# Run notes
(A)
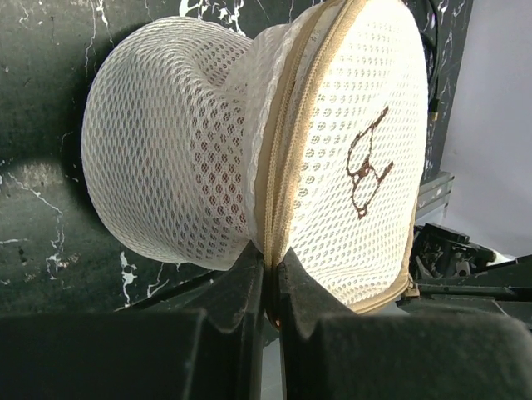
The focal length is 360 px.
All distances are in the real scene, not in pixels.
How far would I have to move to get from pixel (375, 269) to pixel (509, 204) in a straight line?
Straight-line distance, pixel (375, 269) to pixel (509, 204): 22.9 inches.
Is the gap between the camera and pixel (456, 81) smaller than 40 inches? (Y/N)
Y.
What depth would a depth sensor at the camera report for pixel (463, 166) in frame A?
Pixel (463, 166) in frame A sits 26.6 inches from the camera.
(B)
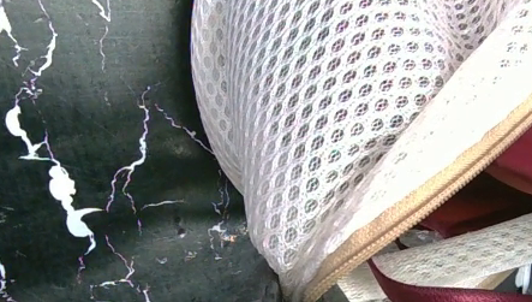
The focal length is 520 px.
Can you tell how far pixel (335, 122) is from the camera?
In camera coordinates, pixel (335, 122) has a depth of 4.9 inches.
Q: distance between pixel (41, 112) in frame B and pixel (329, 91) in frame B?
From pixel (41, 112) in frame B to pixel (329, 91) in frame B it is 4.3 inches.
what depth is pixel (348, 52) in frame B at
The estimated depth of pixel (348, 52) in frame B from the camera is 5.0 inches.
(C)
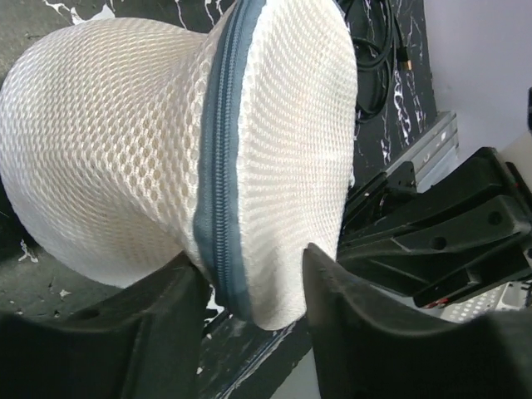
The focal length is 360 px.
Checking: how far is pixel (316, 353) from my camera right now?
The z-distance from the camera to pixel (316, 353) is 4.5 inches.
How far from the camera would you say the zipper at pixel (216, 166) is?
From the lens, the zipper at pixel (216, 166) is about 4.1 inches away.
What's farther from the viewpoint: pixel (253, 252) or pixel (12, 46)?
Of the pair pixel (253, 252) and pixel (12, 46), the one farther out is pixel (12, 46).
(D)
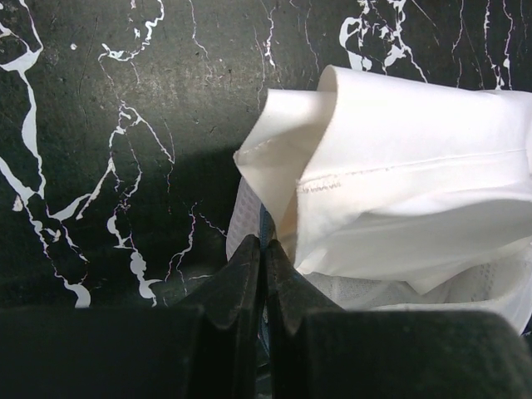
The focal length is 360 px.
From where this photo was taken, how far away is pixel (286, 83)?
As far as I can tell, pixel (286, 83) is 8.7 inches from the camera.
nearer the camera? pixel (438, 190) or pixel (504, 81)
Out of pixel (438, 190) and pixel (504, 81), closest to the camera is pixel (438, 190).
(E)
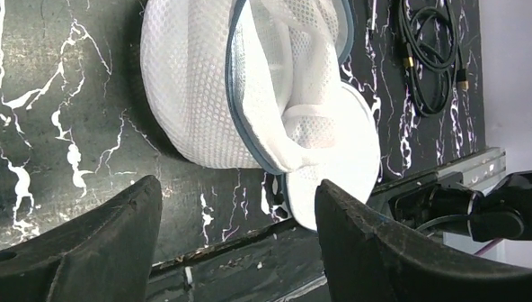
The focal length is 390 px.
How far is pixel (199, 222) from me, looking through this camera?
The range from the camera to pixel (199, 222) is 12.4 inches.
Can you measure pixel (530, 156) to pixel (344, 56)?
The actual distance between pixel (530, 156) and pixel (344, 56) is close to 22.9 inches.
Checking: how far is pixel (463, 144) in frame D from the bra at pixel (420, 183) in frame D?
The distance from pixel (463, 144) in frame D to the bra at pixel (420, 183) in frame D is 0.9 inches.
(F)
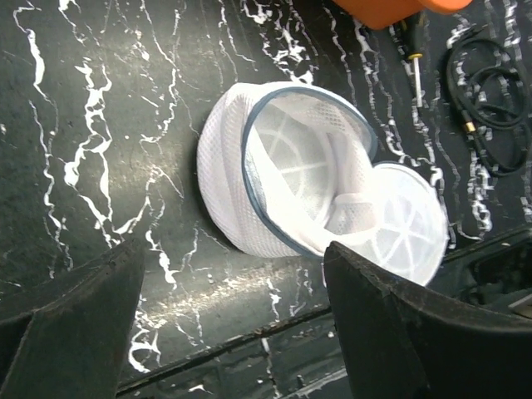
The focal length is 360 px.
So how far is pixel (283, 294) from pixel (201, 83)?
Pixel (201, 83) lies at a distance from pixel (283, 294) of about 9.0 inches.
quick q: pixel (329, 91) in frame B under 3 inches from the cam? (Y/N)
N.
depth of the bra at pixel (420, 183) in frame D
The distance from the camera to the bra at pixel (420, 183) in frame D is 4.4 inches.
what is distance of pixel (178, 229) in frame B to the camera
The camera is separated from pixel (178, 229) in frame B by 8.4 inches.
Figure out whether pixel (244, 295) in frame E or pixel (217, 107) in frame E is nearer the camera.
In the comparison between pixel (217, 107) in frame E and pixel (244, 295) in frame E, the closer to the camera is pixel (217, 107) in frame E.
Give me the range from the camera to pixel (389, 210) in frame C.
Pixel (389, 210) in frame C lies at roughly 18.7 inches from the camera.
